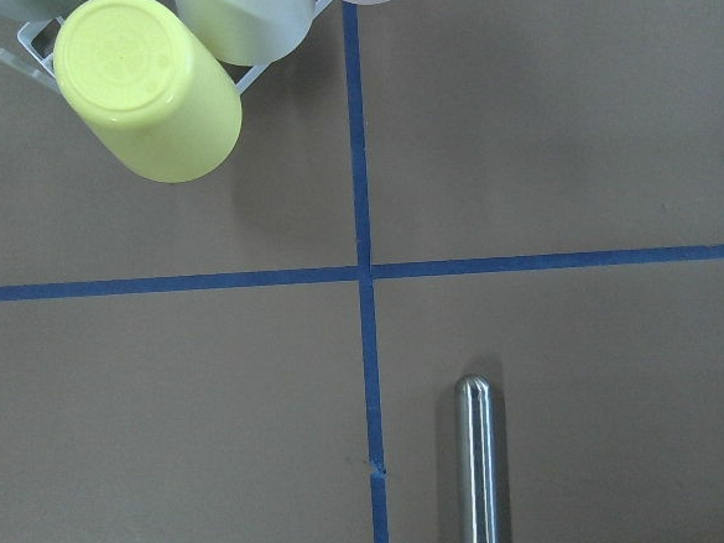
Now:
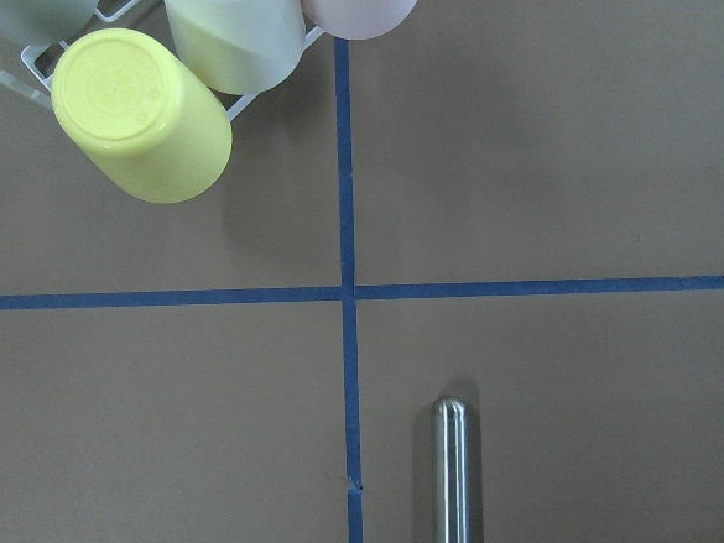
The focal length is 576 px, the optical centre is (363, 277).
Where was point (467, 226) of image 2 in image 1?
[485, 200]
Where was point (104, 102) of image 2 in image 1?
[110, 71]
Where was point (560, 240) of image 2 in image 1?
[582, 211]
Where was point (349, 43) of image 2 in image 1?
[358, 14]
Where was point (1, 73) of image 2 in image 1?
[1, 51]
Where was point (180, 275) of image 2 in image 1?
[190, 259]
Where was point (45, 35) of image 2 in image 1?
[42, 9]
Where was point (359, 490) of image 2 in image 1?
[382, 474]
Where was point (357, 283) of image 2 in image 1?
[373, 262]
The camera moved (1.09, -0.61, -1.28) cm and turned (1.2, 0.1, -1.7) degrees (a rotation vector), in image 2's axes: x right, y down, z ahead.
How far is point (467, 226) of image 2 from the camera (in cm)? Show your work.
Same point in image 1: (485, 200)
Lens distortion: small
With the camera's turn undone = (485, 200) rotated by (-1.2, -0.1, 1.7) degrees = (486, 216)
Disparity in x = 486 − 467 = 19 px
Pixels from centre = 486 − 363 = 123 px
Depth = (focal length × move right − pixels from centre × move ahead) / disparity = (576 × 1.09 − 123 × (-1.28)) / 19 = (627.84 − (-157.44)) / 19 = 785.28 / 19 = 41.3 cm
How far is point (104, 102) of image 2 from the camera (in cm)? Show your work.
Same point in image 1: (110, 71)
Lens distortion: small
With the camera's turn undone = (110, 71) rotated by (-1.2, -0.1, 1.7) degrees = (117, 77)
Disparity in y = 77 − 102 = -25 px
Pixels from centre = 77 − 277 = -200 px
Depth = (focal length × move down − pixels from centre × move ahead) / disparity = (576 × (-0.61) − (-200) × (-1.28)) / (-25) = (-351.36 − 256) / (-25) = -607.36 / (-25) = 24.3 cm
